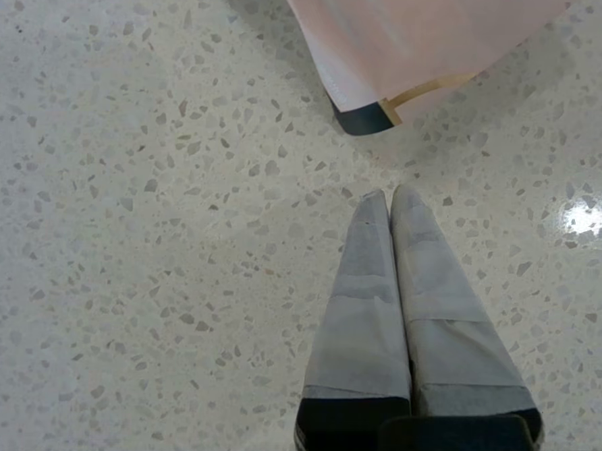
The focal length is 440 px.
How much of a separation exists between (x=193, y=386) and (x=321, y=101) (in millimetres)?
105

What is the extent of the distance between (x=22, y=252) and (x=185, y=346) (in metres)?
0.064

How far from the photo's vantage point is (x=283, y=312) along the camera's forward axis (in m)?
0.148

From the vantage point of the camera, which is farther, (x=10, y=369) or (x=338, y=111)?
(x=10, y=369)

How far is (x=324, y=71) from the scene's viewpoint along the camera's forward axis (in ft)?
0.379

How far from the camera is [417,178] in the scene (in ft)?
0.452

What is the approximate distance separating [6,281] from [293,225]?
0.333ft

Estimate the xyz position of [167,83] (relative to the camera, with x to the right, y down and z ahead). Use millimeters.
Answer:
(-42, -45, 143)

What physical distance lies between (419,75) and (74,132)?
0.365 feet

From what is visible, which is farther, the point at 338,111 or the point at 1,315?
the point at 1,315

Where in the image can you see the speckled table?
(85, 218)

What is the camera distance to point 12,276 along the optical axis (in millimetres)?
160

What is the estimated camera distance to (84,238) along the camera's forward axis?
155mm

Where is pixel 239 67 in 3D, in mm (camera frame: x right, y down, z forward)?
(-19, -49, 139)

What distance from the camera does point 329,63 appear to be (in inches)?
4.46

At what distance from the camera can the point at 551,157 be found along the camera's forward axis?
132mm

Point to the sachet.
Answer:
(415, 36)

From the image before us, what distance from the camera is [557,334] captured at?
13.9cm
